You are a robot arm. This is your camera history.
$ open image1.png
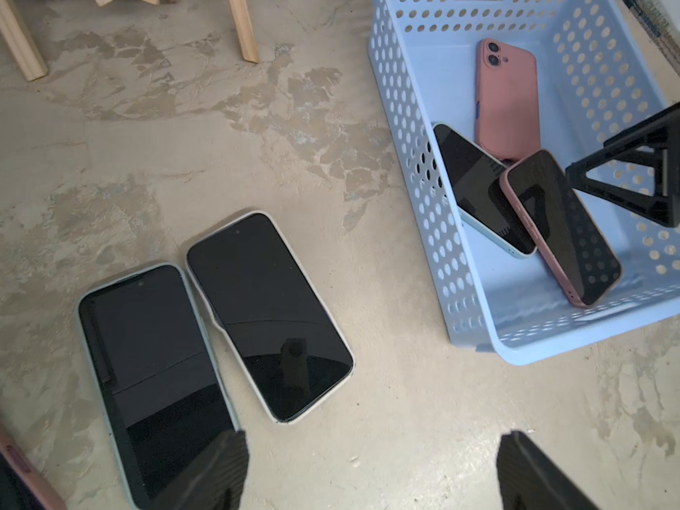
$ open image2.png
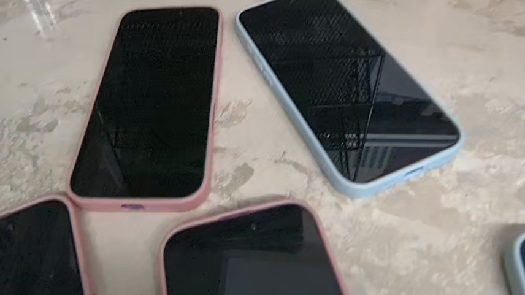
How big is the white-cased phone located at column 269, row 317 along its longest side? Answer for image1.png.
147 mm
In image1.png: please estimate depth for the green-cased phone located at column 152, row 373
221 mm
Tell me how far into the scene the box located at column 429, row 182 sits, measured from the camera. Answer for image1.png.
262 mm
